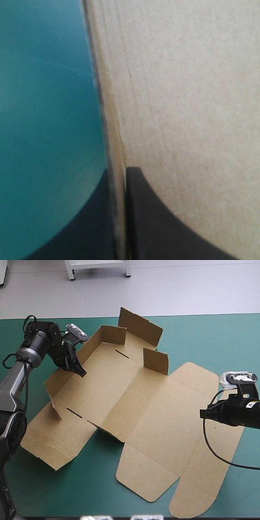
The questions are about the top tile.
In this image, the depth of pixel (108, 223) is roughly 0.076 m.
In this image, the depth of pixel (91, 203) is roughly 0.088 m.
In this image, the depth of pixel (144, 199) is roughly 0.090 m.
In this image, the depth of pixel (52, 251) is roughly 0.063 m.
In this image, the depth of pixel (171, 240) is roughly 0.067 m.
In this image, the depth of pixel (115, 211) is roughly 0.086 m.
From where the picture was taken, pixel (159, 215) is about 0.080 m away.
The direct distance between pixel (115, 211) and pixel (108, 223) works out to 0.010 m.
